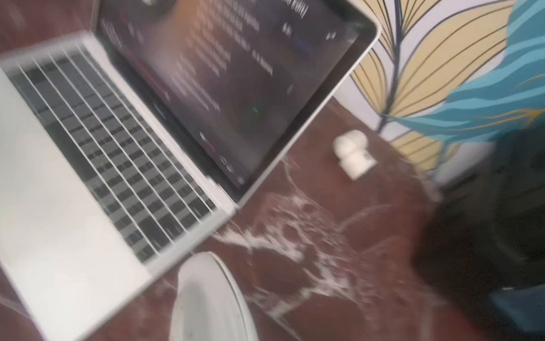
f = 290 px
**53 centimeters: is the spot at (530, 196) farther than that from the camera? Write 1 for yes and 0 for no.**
0

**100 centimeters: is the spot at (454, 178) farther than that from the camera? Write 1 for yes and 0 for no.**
0

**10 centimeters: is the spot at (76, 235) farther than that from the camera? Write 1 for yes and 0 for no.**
1

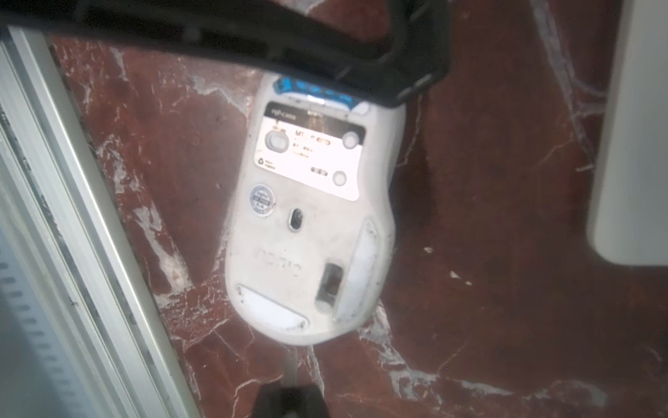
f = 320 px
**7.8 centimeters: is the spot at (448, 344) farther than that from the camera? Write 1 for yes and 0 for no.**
1

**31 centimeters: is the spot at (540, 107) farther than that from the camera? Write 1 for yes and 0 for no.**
0

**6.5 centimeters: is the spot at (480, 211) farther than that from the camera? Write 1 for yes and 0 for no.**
1

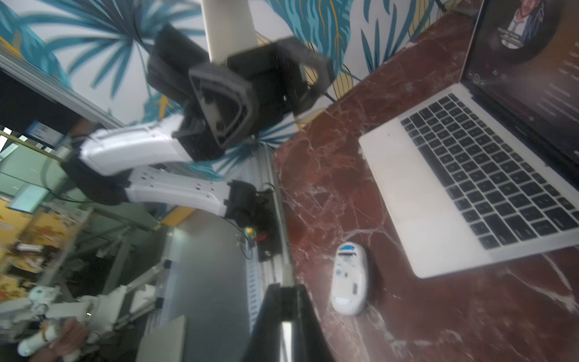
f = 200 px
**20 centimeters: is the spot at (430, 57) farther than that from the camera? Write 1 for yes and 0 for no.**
1

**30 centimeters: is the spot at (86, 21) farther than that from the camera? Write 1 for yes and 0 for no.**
1

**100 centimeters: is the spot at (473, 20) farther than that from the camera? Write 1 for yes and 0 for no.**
0

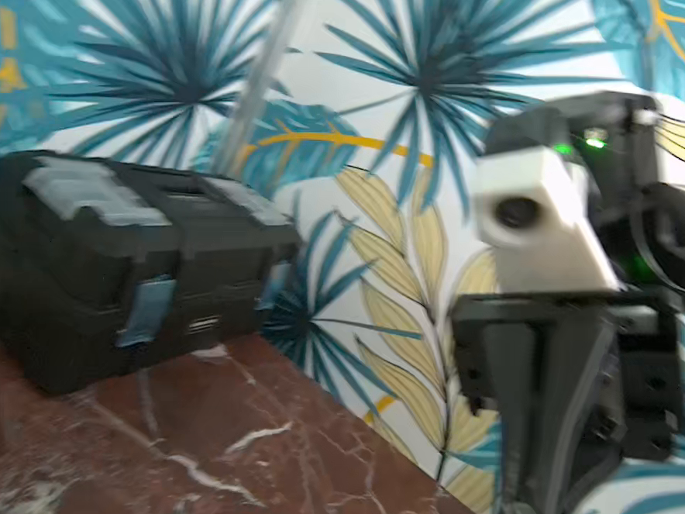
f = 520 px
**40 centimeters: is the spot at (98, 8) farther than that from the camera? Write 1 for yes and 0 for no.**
1

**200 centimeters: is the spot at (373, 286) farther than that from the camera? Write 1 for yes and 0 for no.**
0

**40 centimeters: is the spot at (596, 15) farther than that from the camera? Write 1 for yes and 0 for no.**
1

